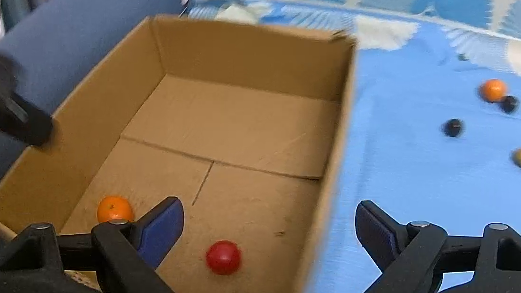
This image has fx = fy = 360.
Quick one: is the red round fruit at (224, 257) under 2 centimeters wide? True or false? False.
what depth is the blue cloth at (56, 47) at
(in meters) It's roughly 0.396 meters from the lens.
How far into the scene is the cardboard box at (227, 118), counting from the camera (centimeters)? Somewhere near 44.6 centimeters.
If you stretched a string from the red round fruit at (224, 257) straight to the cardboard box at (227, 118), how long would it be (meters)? I get 0.199 meters.
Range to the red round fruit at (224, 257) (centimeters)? 29.0 centimeters from the camera.
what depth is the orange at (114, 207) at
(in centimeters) 31.9 centimeters, roughly.
